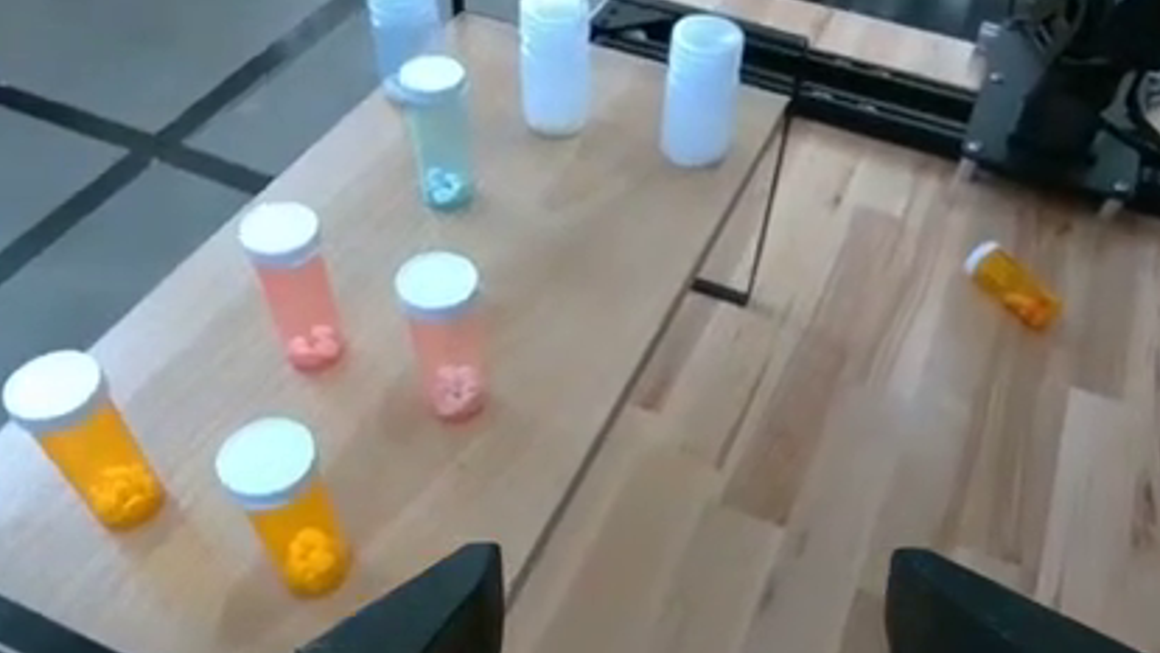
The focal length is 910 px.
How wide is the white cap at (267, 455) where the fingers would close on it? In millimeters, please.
26

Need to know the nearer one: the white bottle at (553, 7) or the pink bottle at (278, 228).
pink bottle

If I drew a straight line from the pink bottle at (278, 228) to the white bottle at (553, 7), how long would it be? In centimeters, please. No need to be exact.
18

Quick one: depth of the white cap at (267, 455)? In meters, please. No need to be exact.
0.25

